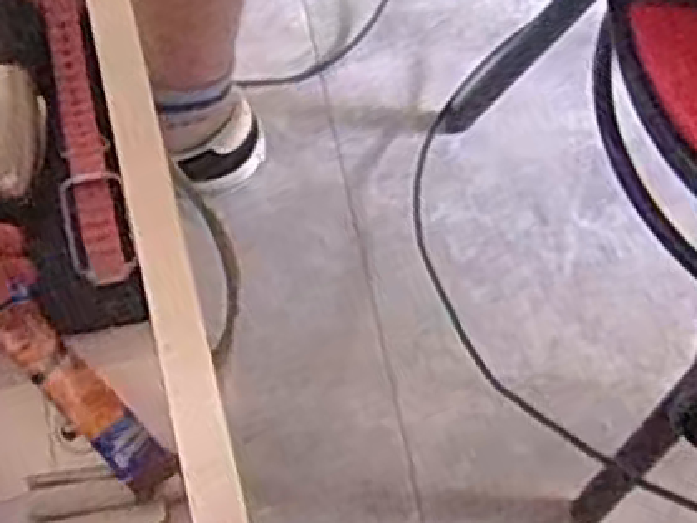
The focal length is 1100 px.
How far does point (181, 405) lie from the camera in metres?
0.38

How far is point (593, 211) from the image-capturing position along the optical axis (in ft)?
3.02

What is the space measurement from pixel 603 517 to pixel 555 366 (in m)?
0.11

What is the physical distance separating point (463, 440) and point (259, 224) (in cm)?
22.9

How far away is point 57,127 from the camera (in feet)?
1.67

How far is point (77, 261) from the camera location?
48.2 centimetres

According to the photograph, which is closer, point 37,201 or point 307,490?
point 37,201

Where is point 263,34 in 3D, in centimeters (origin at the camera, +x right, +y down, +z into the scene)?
(-7.5, -20.2, 96.8)

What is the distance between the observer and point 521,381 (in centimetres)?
85.4

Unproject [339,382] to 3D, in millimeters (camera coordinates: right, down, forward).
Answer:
(-8, 91, 843)

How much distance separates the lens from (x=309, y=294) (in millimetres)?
871

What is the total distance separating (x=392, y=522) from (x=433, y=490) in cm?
3.8

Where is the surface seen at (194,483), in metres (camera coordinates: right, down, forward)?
(-0.051, 0.074, 0.368)

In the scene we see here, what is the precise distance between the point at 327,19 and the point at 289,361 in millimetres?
319

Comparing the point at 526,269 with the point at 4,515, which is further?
the point at 526,269

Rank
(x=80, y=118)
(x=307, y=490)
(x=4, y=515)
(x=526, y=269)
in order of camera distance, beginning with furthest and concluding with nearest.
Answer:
(x=526, y=269)
(x=307, y=490)
(x=80, y=118)
(x=4, y=515)

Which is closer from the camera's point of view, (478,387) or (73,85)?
(73,85)

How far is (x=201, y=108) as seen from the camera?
792 millimetres

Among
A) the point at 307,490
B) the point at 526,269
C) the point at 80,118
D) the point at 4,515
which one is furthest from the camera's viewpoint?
the point at 526,269

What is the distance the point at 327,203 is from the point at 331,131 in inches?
2.62

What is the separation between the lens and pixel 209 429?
38.0cm

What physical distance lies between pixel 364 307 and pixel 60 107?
15.88 inches

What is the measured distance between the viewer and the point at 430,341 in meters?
0.86
